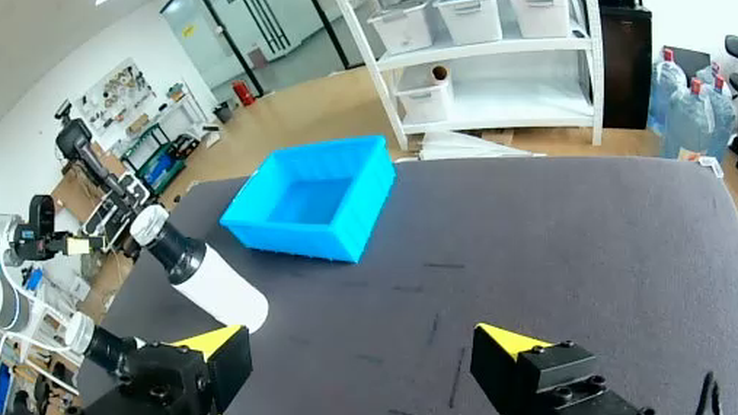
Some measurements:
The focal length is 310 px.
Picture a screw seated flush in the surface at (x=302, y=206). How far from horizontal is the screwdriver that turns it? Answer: 88 degrees
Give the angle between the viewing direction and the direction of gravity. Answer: 50 degrees
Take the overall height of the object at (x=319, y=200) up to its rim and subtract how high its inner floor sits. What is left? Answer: 68 mm
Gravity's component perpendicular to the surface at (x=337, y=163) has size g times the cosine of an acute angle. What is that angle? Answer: 84 degrees
